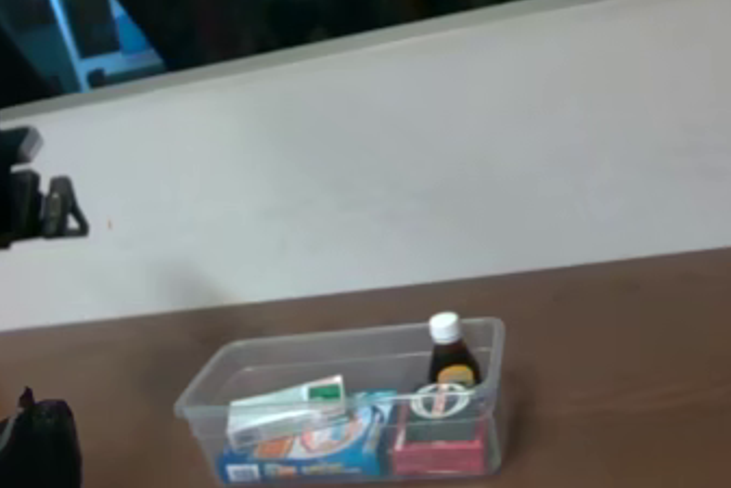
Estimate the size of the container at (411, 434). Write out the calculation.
Real span ≈ 31.3 cm
Edge pixels: (176, 411), (499, 397)
Span in pixels = √((499 − 176)² + (411 − 397)²) = 323 px
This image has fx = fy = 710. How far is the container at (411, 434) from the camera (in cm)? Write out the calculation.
Distance from the camera = focal length × real span ÷ span in pixels = 710 × 31.3 ÷ 323 = 68.8 cm
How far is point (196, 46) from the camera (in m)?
1.074
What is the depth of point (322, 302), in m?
1.089
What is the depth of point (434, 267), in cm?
106.3
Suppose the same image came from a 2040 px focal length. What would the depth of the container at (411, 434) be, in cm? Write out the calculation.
Distance from the camera = focal length × real span ÷ span in pixels = 2040 × 31.3 ÷ 323 = 197.7 cm
